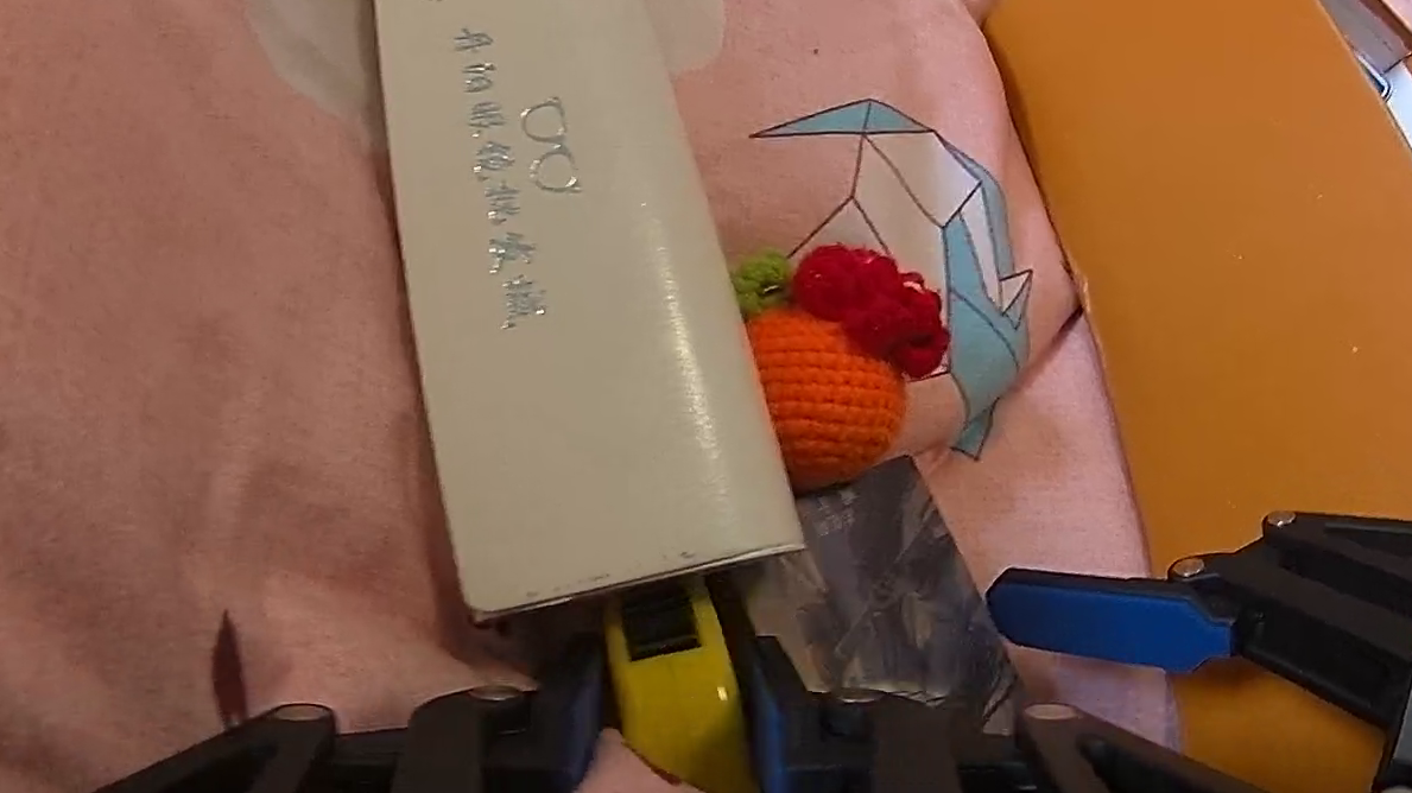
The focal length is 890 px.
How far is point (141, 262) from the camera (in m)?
0.097
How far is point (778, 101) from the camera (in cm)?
20.6
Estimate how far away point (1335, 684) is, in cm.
12.3
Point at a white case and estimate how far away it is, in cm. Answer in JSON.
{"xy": [590, 381], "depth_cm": 14.6}
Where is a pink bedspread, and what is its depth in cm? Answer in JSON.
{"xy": [69, 366], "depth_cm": 8.1}
